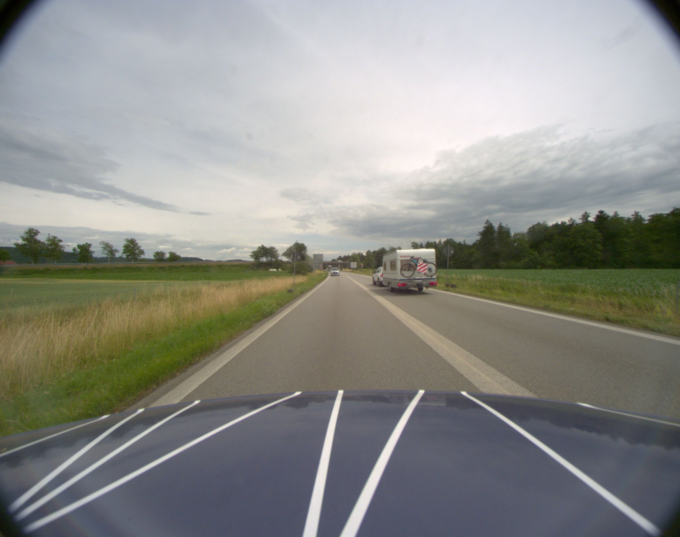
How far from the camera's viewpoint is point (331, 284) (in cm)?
2547

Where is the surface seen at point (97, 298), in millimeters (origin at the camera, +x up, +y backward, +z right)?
(-1753, -15135, -15457)

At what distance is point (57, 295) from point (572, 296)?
123 ft

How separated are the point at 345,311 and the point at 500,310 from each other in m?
5.54

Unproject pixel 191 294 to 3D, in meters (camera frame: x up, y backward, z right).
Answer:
(-1.50, -15.45, -9.71)

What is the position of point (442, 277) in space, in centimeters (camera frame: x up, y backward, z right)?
(-28, -1014, 431)

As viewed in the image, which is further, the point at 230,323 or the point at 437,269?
the point at 437,269

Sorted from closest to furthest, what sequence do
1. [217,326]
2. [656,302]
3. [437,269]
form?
[217,326]
[437,269]
[656,302]

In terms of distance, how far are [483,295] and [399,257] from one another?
570 cm

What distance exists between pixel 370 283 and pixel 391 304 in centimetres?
1437

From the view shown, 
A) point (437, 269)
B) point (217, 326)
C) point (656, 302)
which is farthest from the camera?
point (656, 302)

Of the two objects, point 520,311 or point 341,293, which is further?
point 341,293

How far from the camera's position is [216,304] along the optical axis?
1041 cm

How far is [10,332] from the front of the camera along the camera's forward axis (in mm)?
6376

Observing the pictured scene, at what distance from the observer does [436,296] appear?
1277 centimetres

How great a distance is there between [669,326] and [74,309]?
20.7 m

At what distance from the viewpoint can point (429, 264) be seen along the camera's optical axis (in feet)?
33.7

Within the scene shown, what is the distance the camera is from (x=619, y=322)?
760 cm

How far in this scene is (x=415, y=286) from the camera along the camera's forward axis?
10701mm

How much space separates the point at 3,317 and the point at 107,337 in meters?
7.92

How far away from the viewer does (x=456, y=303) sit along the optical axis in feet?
33.8

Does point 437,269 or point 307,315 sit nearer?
point 307,315

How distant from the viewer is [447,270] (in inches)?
423
